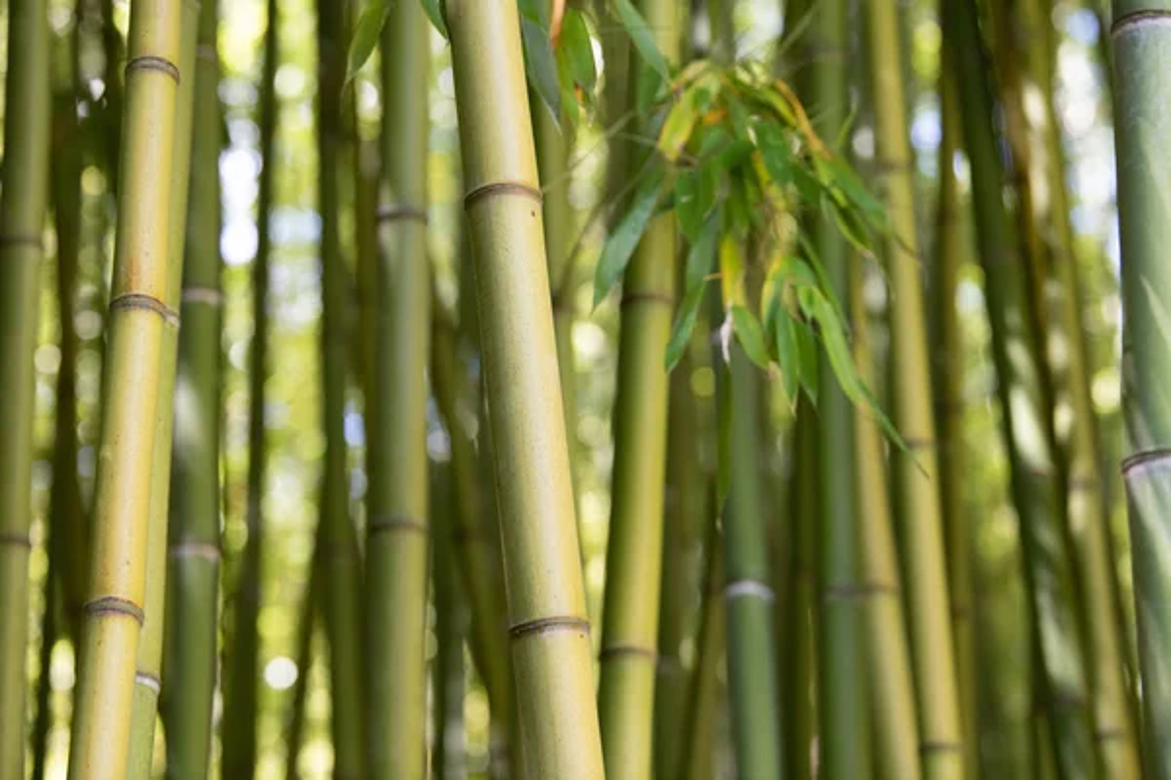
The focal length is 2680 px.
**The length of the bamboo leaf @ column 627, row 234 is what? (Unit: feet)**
0.4 ft

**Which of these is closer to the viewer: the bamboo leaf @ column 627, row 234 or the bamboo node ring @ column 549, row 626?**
the bamboo node ring

